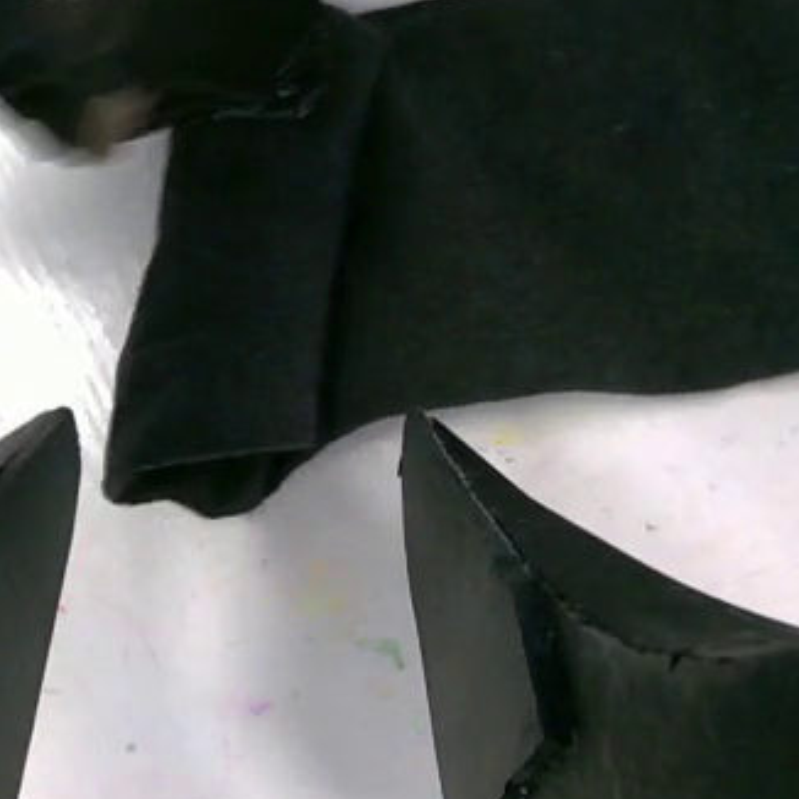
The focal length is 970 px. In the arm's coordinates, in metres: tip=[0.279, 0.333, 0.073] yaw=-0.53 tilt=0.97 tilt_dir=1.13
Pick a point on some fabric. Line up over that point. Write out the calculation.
Fabric: pixel (682, 170)
Going straight down, the gripper lands at: (269, 431)
Gap right in the image: about 0.083 m
Gap up in the image: about 0.053 m
Image right, in the arm's axes = (cos(yaw), sin(yaw)) = (cos(-0.53), sin(-0.53)) = (0.863, -0.506)
Image up, in the arm's axes = (-sin(yaw), cos(yaw)) = (0.506, 0.863)
Move = gap right * image right + gap up * image up = 0.083 * (0.863, -0.506) + 0.053 * (0.506, 0.863) = (0.098, 0.004) m
Goal = tip + move = (0.279, 0.333) + (0.098, 0.004) = (0.377, 0.337) m
Distance to move = sqrt(0.098^2 + 0.004^2) = 0.098 m
Lined up already (within 0.02 m)? 0.098 >= 0.02, so no
